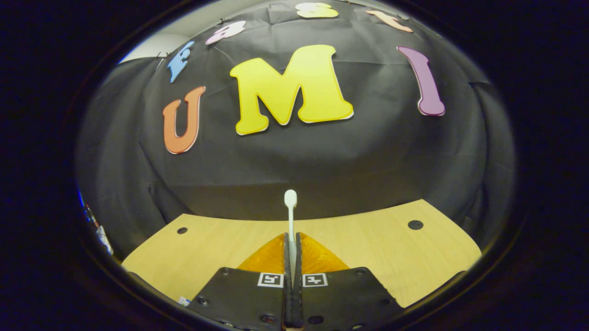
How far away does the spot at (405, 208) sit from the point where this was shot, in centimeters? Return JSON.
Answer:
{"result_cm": 40.2}
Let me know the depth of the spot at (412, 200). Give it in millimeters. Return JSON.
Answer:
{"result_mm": 416}
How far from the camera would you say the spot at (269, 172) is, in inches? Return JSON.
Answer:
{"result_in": 17.4}
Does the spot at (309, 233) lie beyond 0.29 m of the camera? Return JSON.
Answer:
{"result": true}
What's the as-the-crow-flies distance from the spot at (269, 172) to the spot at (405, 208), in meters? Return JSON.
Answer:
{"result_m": 0.498}
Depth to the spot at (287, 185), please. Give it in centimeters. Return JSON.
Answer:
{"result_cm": 44.5}
